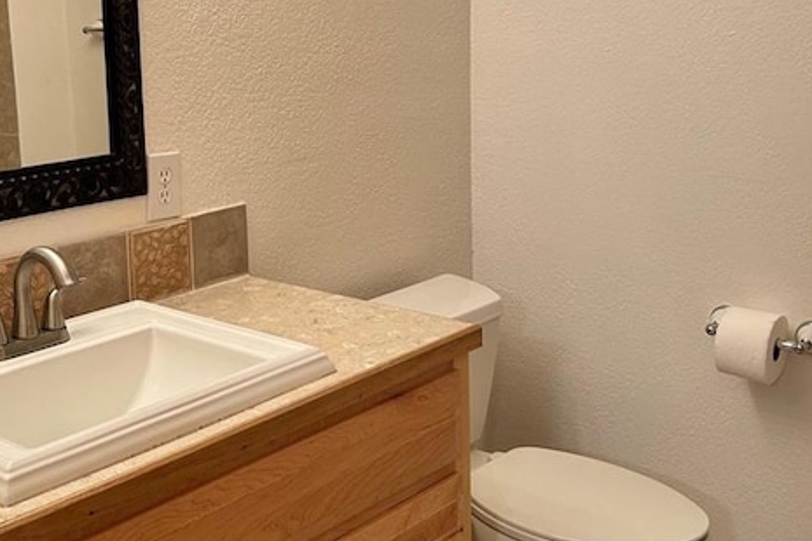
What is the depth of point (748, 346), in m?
2.164
